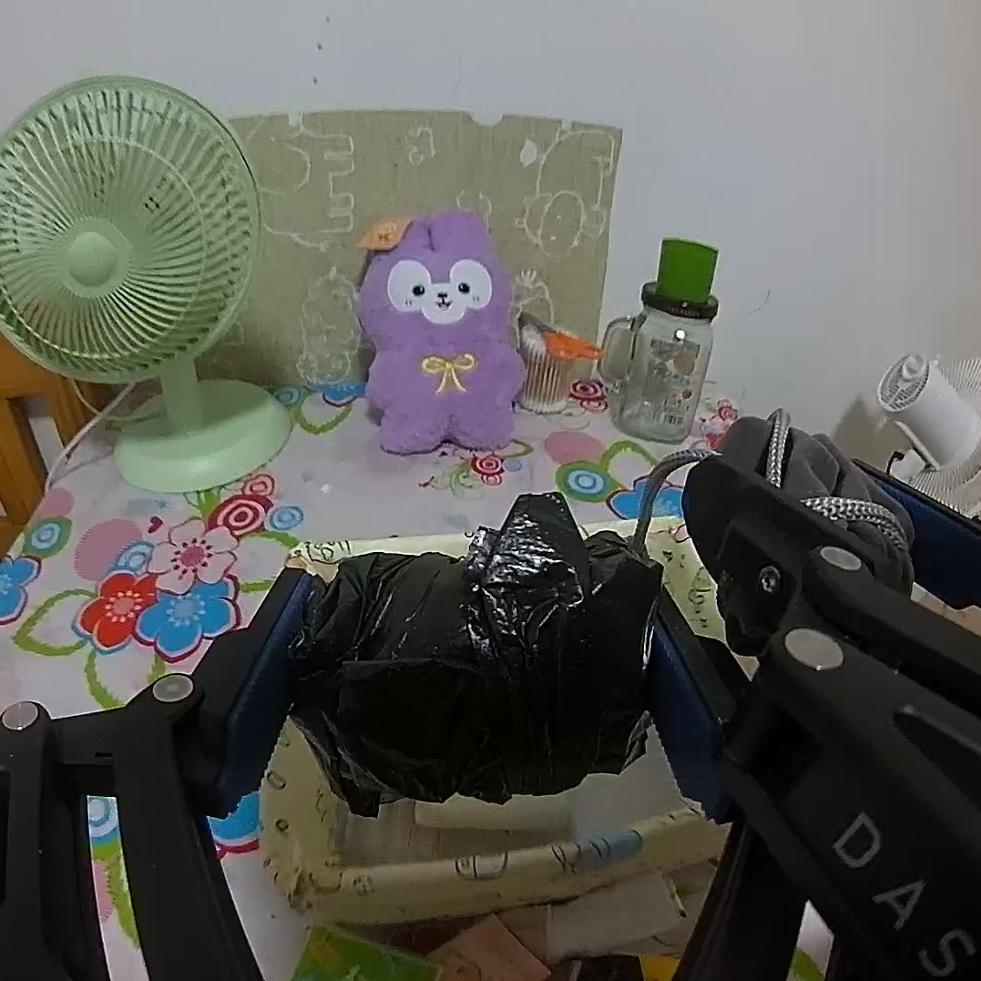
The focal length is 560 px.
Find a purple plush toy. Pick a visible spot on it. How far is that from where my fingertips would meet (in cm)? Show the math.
Where the fingertips would meet: pixel (465, 579), depth ≈ 13.1 cm
Purple plush toy: pixel (433, 308), depth ≈ 46.3 cm
Ahead = object depth − fingertip depth = 46.3 − 13.1 = 33.2 cm
Right of the fingertips ≈ -2.8 cm
Down from the fingertips ≈ -13.9 cm
Straight-line distance = √(ahead² + right² + down²) = √(33.2² + (-2.8)² + (-13.9)²) = 36.1 cm
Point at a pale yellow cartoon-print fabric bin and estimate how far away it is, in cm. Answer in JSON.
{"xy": [306, 822], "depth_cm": 14.9}
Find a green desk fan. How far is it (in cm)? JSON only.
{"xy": [114, 209], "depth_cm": 26.7}
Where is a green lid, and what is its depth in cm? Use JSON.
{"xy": [686, 263], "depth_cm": 43.9}
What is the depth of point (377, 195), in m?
0.501
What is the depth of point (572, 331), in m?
0.604
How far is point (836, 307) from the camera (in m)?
0.629
